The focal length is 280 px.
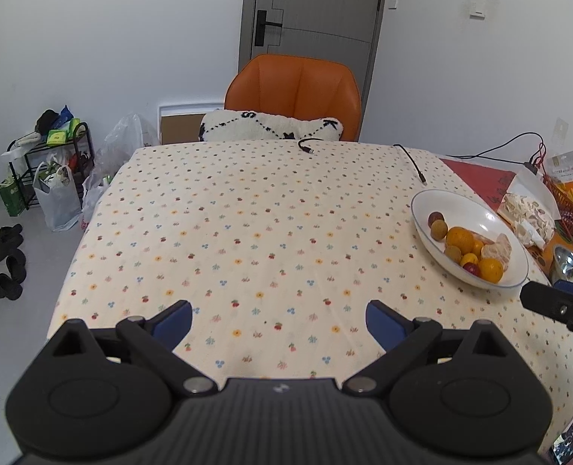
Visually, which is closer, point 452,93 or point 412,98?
point 452,93

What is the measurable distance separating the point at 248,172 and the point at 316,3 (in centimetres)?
154.3

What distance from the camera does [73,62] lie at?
1.095 metres

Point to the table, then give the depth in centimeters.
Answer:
(245, 226), 34.5 centimeters

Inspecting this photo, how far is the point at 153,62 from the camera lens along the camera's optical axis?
1.293 m

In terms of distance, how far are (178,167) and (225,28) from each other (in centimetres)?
137.6

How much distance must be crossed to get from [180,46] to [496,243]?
1.732 m

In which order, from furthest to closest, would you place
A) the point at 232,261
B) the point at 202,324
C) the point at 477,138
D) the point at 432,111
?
the point at 432,111, the point at 477,138, the point at 232,261, the point at 202,324

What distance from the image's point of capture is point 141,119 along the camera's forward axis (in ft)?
4.487

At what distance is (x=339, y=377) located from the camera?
0.682 ft

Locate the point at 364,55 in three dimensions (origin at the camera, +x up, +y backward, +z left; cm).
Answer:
(118.1, -154.2, -52.6)

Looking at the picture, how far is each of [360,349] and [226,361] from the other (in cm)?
11.8

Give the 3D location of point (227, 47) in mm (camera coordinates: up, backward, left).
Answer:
(1097, -1366, 341)

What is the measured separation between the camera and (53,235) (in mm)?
1284

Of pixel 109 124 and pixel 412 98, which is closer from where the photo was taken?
pixel 412 98

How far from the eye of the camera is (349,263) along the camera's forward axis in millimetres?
315

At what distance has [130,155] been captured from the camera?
1.385 m

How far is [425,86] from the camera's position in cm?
118.4
